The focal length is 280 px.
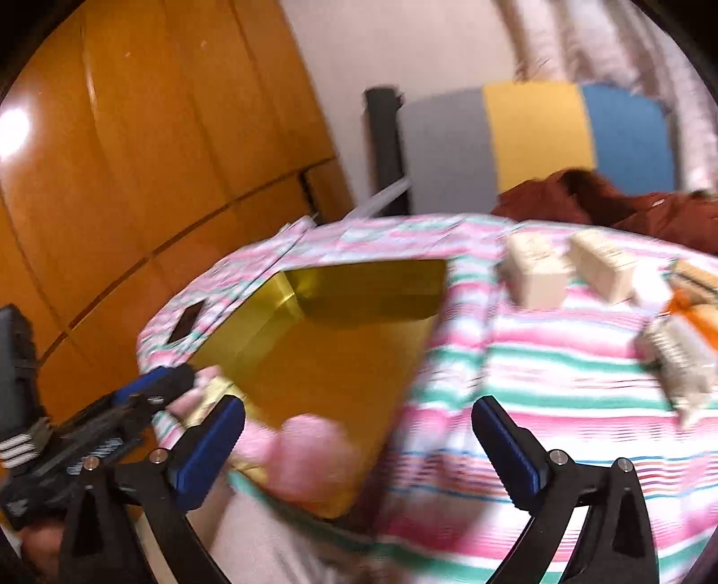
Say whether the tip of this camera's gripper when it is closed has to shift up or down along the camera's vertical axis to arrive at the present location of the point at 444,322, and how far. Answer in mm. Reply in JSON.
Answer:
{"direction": "up", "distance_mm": 29}

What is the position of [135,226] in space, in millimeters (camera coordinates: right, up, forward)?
(-700, 281, 629)

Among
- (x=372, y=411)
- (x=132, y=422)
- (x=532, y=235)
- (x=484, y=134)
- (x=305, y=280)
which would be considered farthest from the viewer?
(x=484, y=134)

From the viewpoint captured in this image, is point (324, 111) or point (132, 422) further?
point (324, 111)

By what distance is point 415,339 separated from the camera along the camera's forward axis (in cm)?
27.8

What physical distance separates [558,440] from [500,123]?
100.6 centimetres

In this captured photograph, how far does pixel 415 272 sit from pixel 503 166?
2.577 feet

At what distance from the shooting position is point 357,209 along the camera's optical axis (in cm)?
84.5

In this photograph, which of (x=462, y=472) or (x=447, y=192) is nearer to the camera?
(x=462, y=472)

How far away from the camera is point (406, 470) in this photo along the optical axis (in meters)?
0.173

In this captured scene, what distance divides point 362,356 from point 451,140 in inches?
37.44

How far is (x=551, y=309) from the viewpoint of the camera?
0.782 ft

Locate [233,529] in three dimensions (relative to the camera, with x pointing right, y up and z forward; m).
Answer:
(-0.106, -0.183, 0.165)

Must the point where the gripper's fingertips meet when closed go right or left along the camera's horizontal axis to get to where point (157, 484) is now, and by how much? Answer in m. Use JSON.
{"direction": "left", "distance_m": 0.056}

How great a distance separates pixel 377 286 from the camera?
35.8cm

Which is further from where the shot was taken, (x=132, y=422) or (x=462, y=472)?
(x=462, y=472)

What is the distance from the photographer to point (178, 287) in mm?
792

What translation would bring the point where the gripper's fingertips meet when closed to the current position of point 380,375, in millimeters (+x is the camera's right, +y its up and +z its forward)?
(20, -20, 126)

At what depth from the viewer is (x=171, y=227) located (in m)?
0.740

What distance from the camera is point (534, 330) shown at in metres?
0.225

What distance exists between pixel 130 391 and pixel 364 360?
0.219 m

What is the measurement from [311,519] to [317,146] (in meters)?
1.510

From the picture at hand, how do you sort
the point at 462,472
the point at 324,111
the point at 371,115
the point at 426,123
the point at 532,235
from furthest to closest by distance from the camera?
1. the point at 324,111
2. the point at 371,115
3. the point at 426,123
4. the point at 532,235
5. the point at 462,472

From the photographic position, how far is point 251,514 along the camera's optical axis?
0.577ft

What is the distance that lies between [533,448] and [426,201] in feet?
3.584

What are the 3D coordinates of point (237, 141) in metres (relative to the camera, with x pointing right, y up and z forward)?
(-0.482, 0.698, 0.875)

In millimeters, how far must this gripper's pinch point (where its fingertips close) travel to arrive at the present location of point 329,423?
86
